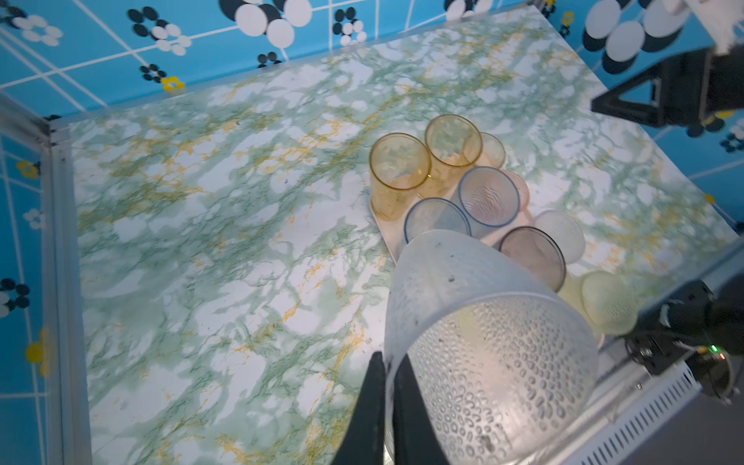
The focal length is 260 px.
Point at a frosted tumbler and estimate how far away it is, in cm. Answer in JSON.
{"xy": [435, 214], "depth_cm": 33.5}
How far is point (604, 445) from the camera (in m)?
0.374
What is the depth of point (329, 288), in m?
0.417
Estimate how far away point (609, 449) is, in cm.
37.2
